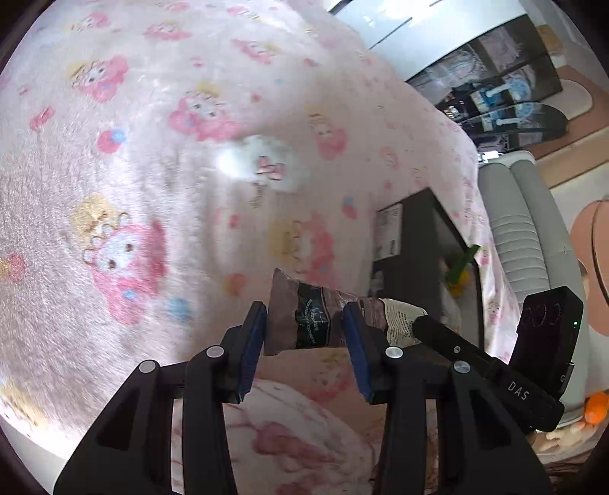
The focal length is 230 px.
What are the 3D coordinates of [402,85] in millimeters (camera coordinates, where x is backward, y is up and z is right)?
(-816, 759, 461)

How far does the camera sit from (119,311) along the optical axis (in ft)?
0.437

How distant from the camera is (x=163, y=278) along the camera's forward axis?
0.166m

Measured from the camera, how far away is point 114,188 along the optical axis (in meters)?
0.144

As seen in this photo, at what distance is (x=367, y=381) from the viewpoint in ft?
0.224

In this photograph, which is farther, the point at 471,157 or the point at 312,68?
the point at 471,157

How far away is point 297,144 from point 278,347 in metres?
0.265

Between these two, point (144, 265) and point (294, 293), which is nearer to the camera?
point (294, 293)

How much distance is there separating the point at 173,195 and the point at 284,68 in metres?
0.311

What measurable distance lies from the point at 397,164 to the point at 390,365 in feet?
1.696

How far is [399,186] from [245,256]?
1.249 ft

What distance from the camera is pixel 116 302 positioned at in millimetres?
133

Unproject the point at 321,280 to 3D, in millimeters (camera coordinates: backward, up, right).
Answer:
(-260, -35, 20)

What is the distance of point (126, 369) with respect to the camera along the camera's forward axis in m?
0.122

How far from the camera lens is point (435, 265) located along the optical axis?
9.61 inches

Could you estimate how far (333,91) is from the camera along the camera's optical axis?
14.75 inches

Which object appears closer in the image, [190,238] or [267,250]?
[190,238]

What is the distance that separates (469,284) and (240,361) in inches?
21.91

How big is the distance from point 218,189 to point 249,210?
3.9 centimetres

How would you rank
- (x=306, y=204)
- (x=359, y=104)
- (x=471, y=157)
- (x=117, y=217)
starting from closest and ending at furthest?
(x=117, y=217), (x=306, y=204), (x=359, y=104), (x=471, y=157)

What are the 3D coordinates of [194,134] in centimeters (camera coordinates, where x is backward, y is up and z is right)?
(-20.3, 11.8, -11.2)

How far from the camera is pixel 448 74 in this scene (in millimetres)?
1209

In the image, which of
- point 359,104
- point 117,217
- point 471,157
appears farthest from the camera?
point 471,157
